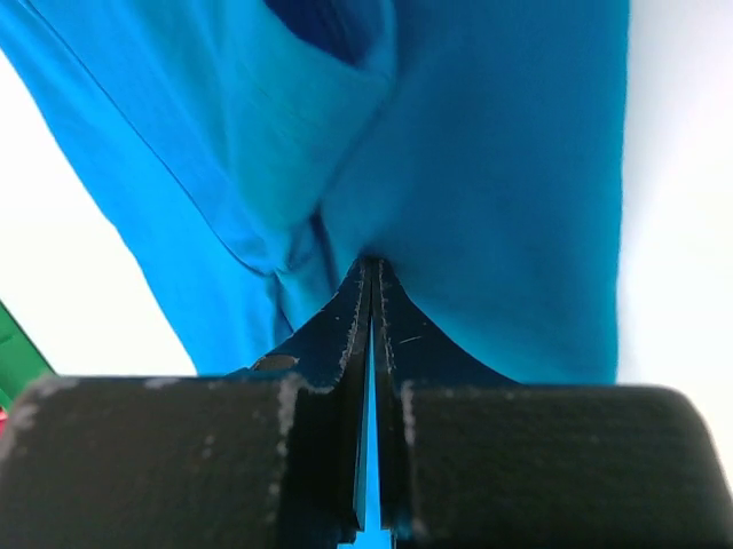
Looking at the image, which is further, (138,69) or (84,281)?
(84,281)

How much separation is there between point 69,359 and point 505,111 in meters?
0.39

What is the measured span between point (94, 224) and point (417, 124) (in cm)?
19.9

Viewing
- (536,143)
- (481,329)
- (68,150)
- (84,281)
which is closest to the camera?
(536,143)

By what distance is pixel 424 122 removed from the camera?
12.4 centimetres

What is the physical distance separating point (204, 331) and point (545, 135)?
201 millimetres

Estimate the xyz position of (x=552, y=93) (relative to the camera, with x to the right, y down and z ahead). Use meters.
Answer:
(0.043, -0.044, 0.106)

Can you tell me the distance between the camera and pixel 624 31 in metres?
0.09

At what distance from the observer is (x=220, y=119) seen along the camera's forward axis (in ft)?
0.53

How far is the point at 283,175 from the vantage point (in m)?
0.15

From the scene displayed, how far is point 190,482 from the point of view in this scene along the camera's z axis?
0.114 ft

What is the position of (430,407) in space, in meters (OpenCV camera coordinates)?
(0.005, 0.010, 0.036)

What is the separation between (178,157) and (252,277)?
58mm

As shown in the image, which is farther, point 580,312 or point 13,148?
point 13,148

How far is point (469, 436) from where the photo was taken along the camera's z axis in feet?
0.12

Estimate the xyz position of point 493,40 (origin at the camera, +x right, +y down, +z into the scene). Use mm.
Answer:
(28, -55, 104)

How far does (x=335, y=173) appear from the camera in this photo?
0.485ft

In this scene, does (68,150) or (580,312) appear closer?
(580,312)

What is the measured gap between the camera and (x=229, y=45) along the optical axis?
140mm

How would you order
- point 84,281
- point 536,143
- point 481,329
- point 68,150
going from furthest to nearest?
point 84,281
point 68,150
point 481,329
point 536,143

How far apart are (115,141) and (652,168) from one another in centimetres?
20.5

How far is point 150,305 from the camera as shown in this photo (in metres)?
0.26

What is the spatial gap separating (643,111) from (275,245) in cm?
12.1
